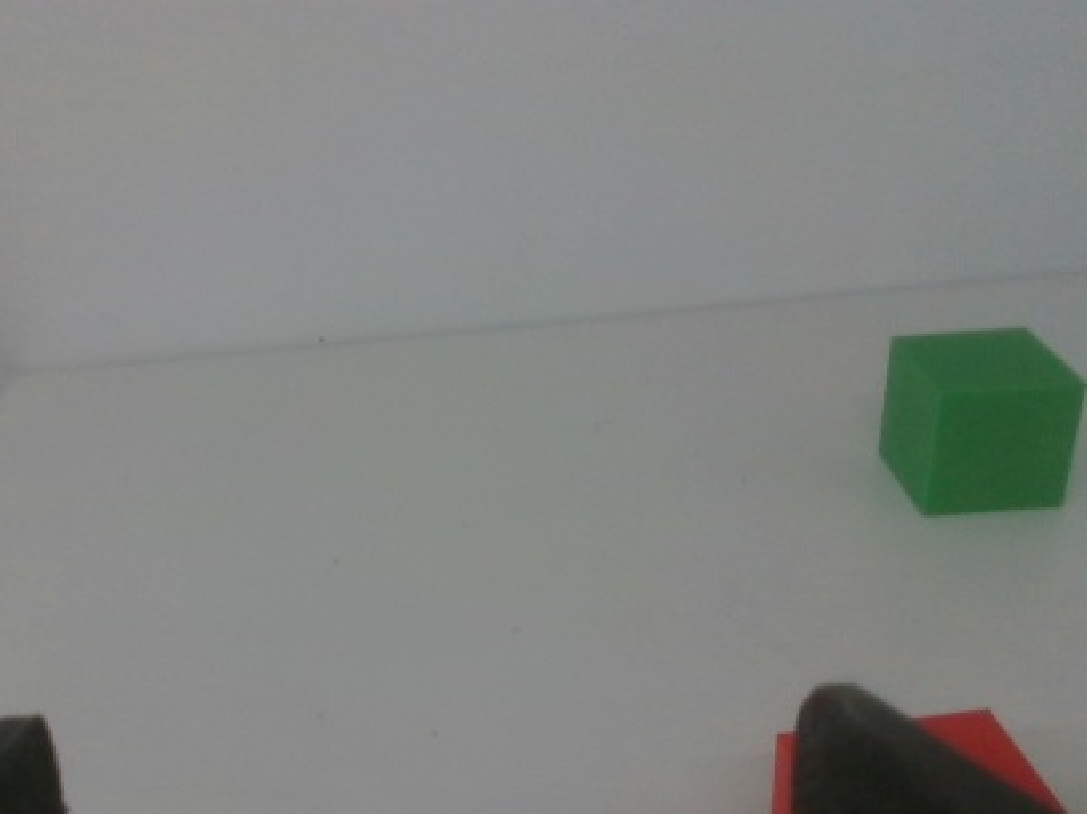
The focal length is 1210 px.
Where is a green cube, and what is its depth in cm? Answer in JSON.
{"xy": [984, 423], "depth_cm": 43.5}
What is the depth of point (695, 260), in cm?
63.8
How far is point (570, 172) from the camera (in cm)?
61.2
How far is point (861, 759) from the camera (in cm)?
10.1
